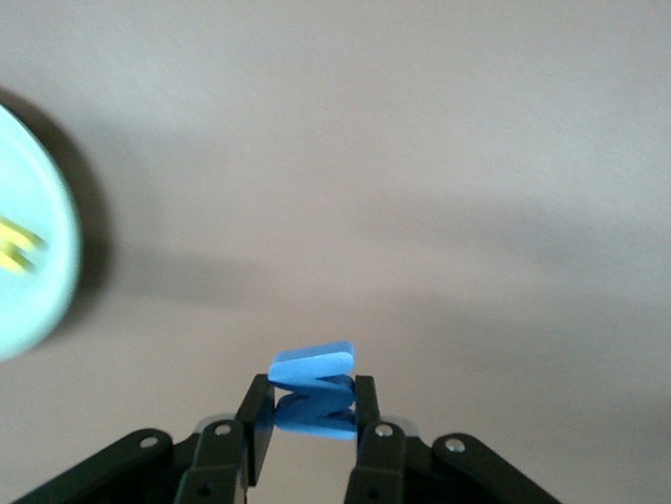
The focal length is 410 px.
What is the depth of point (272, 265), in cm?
29.7
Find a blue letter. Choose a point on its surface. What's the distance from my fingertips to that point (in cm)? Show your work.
Where the fingertips would meet: pixel (313, 410), depth ≈ 16.4 cm
Blue letter: pixel (311, 392), depth ≈ 14.9 cm
Ahead = object depth − fingertip depth = 14.9 − 16.4 = -1.5 cm
Right of the fingertips ≈ 0.0 cm
Down from the fingertips ≈ -1.3 cm
Straight-line distance = √(ahead² + right² + down²) = √((-1.5)² + 0.0² + (-1.3)²) = 2.0 cm
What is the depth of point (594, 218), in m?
0.289
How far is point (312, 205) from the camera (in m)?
0.286
